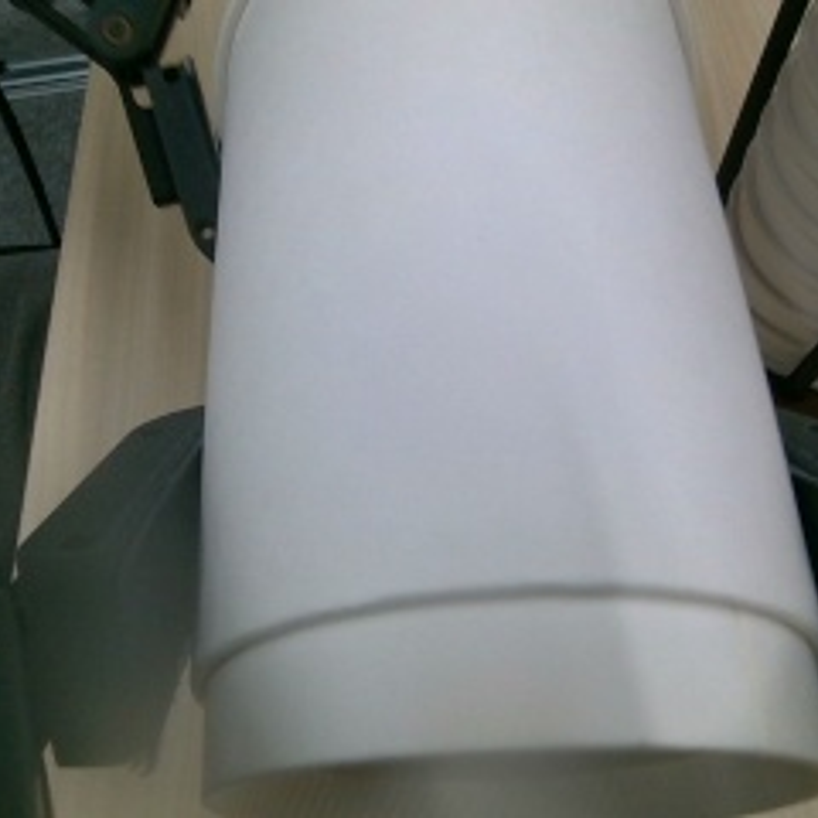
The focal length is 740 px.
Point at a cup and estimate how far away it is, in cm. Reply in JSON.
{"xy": [489, 424], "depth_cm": 6.4}
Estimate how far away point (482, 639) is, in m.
0.057
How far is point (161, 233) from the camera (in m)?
0.281
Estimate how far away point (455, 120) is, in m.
0.075
